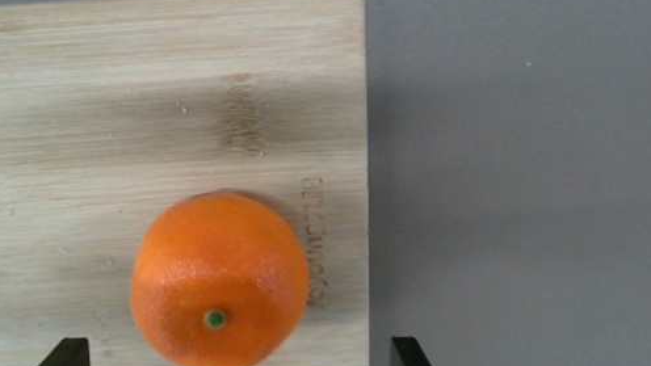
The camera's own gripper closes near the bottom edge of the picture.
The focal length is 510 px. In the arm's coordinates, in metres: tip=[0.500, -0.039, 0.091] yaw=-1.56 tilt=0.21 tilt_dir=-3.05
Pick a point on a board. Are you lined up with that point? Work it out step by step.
Board: pixel (25, 137)
Where the gripper would land: (244, 301)
Error right in the image ≈ -0.098 m
Error up in the image ≈ 0.051 m
Image right, in the arm's axes = (cos(yaw), sin(yaw)) = (cos(-1.56), sin(-1.56)) = (0.011, -1.000)
Image up, in the arm's axes = (-sin(yaw), cos(yaw)) = (1.000, 0.011)
Move = error right × image right + error up × image up = -0.098 × (0.011, -1.000) + 0.051 × (1.000, 0.011) = (0.050, 0.099) m
Goal = tip + move = (0.500, -0.039) + (0.050, 0.099) = (0.550, 0.060) m
Length of the move = √(0.050² + 0.099²) = 0.111 m
Lined up (within 0.02 m)? 0.111 ≥ 0.02, so no
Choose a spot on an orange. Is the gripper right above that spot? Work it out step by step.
Orange: pixel (221, 276)
Where the gripper would land: (244, 301)
Error right in the image ≈ -0.009 m
Error up in the image ≈ 0.009 m
Image right, in the arm's axes = (cos(yaw), sin(yaw)) = (cos(-1.56), sin(-1.56)) = (0.011, -1.000)
Image up, in the arm's axes = (-sin(yaw), cos(yaw)) = (1.000, 0.011)
Move = error right × image right + error up × image up = -0.009 × (0.011, -1.000) + 0.009 × (1.000, 0.011) = (0.009, 0.009) m
Goal = tip + move = (0.500, -0.039) + (0.009, 0.009) = (0.509, -0.030) m
Length of the move = √(0.009² + 0.009²) = 0.013 m
Lined up (within 0.02 m)? 0.013 < 0.02, so yes
